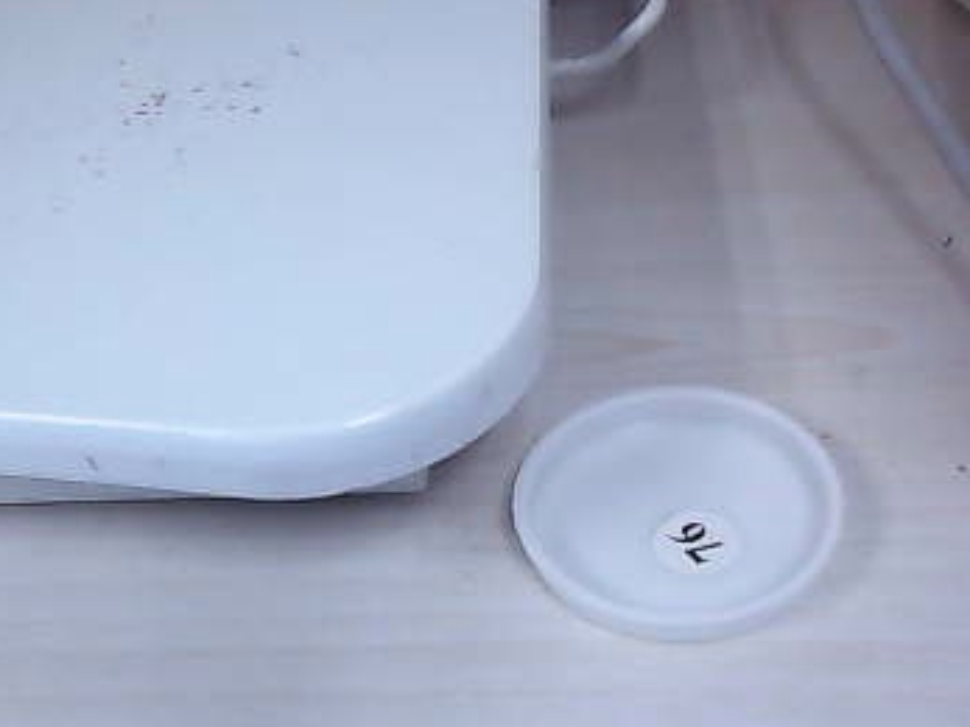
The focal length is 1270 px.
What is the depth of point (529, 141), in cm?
29.3
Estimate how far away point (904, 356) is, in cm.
30.2
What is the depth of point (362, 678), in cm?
25.8
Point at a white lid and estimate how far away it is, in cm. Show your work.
Location: (677, 510)
Opposite edges: (510, 514), (845, 514)
Size in pixels = 845 - 510 = 335 px
Real size ≈ 7.0 cm
Distance = focal length * real size / size in pixels = 1270 * 7.0 / 335 = 26.5 cm
